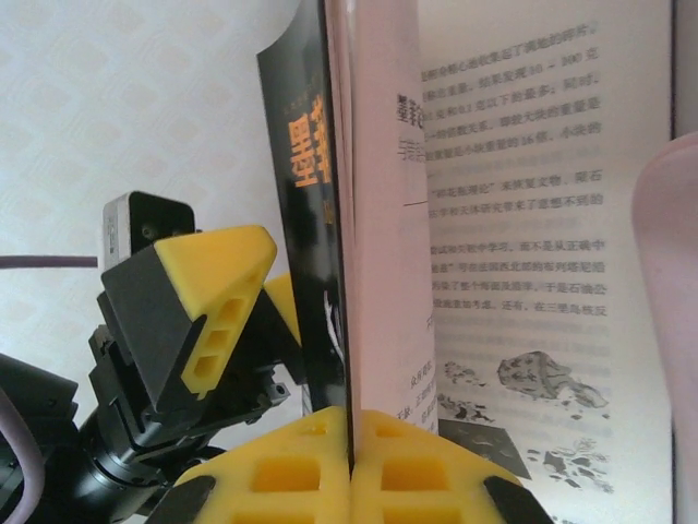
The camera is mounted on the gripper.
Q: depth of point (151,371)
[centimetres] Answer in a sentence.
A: The distance between the lens and point (151,371) is 14.2 cm.
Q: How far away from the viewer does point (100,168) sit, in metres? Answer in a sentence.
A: The distance from the camera to point (100,168) is 0.417 m.
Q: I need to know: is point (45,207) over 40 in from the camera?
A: No.
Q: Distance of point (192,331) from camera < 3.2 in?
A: No.
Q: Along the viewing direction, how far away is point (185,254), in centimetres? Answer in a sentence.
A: The distance from the camera to point (185,254) is 14.4 cm.
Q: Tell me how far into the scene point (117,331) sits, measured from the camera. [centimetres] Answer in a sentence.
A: The estimated depth of point (117,331) from the camera is 15.7 cm.
